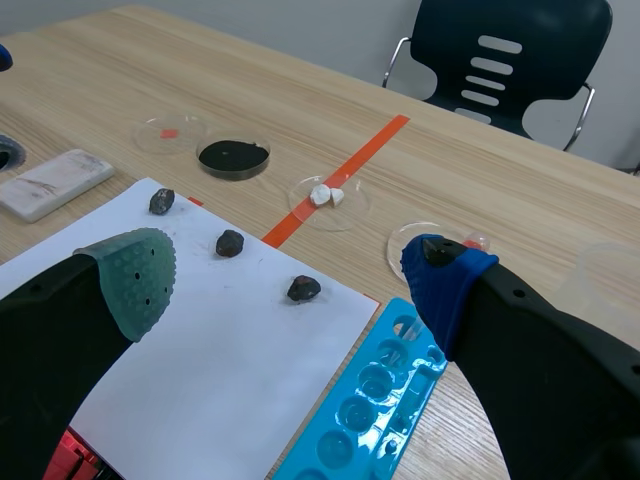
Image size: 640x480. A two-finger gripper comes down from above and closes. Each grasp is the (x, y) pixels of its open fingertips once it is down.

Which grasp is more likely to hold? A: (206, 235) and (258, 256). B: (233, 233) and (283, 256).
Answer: A

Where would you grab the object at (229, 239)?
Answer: [[204, 250], [255, 243]]

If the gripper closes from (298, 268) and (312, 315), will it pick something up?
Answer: Yes

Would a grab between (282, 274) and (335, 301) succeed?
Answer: Yes

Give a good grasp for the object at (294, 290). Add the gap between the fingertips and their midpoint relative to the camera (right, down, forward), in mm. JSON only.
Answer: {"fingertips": [[276, 291], [331, 294]], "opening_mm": 48, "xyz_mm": [-20, 49, 345]}

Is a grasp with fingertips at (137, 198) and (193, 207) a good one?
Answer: Yes

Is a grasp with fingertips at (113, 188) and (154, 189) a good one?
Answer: No

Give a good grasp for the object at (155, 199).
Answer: [[138, 211], [186, 199]]

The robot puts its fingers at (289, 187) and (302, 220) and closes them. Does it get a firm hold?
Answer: No

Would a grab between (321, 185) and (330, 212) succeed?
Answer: Yes

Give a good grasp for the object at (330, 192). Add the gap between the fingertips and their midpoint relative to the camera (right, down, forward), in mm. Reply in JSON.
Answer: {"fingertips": [[317, 179], [329, 221]], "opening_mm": 70, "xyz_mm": [-4, -42, 433]}

